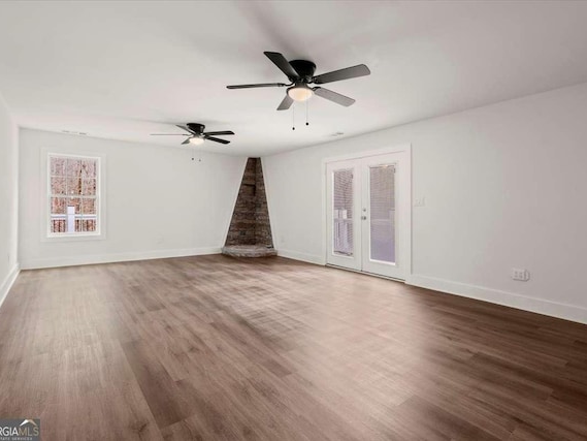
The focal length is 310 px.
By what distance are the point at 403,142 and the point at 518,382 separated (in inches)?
146

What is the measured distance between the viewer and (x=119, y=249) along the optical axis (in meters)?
6.80

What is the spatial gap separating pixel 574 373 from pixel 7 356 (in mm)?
4339

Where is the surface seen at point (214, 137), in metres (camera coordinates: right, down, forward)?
(-1.40, -1.47, 5.48)

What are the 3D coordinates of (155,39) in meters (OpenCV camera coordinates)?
(-1.14, -1.49, 2.57)

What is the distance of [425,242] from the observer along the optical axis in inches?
183

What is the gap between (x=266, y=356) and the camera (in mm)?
2482

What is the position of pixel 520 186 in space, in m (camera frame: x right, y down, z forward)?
(2.77, -0.42, 3.63)

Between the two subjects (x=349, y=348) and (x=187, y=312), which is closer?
(x=349, y=348)

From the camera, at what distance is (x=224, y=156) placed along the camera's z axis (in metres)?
8.12

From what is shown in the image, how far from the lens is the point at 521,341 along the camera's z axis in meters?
2.72

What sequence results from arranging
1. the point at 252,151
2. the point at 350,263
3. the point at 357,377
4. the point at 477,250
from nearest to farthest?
1. the point at 357,377
2. the point at 477,250
3. the point at 350,263
4. the point at 252,151

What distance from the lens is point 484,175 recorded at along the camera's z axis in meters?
3.96

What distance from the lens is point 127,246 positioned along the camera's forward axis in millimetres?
6886

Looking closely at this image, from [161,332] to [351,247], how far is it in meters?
3.84

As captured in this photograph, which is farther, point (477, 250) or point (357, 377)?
point (477, 250)

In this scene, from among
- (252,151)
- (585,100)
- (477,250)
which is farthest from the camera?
(252,151)

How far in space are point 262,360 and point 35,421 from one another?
4.46 feet

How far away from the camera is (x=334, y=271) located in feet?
19.3

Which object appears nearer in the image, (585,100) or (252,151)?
(585,100)

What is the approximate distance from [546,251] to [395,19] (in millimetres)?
3109

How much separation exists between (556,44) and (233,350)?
12.2ft

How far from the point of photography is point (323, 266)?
6325 mm
